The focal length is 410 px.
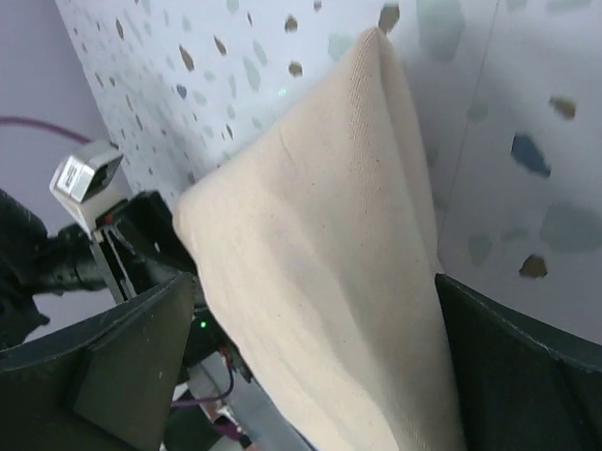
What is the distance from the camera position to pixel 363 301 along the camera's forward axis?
0.116 meters

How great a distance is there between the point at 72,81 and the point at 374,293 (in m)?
0.641

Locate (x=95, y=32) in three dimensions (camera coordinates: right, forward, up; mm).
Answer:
(-215, 433, 202)

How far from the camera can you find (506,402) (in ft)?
0.288

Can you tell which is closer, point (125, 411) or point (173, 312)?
point (125, 411)

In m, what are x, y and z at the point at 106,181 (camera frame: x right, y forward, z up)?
(-0.170, 0.359, 0.038)

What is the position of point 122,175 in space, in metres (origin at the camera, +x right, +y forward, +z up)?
(-0.307, 0.710, 0.086)

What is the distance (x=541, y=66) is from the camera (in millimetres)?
112

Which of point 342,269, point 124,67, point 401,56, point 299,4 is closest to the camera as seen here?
point 342,269

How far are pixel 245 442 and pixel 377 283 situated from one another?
1.020 meters

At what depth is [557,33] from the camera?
0.105 meters

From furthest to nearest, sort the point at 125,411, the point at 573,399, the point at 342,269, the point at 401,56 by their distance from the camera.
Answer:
the point at 401,56, the point at 342,269, the point at 125,411, the point at 573,399

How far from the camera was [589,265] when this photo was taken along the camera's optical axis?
0.127 metres

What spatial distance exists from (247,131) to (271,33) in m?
0.077

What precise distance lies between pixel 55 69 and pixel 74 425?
64.2 cm

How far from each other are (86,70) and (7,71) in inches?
3.92

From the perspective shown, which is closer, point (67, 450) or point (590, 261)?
point (67, 450)

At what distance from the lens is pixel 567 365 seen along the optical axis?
0.219 ft

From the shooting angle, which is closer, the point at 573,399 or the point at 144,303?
the point at 573,399

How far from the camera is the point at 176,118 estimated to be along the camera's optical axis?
1.195 feet

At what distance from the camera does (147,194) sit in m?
0.389

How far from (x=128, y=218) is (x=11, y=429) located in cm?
32.3

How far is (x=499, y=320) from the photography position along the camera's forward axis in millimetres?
95
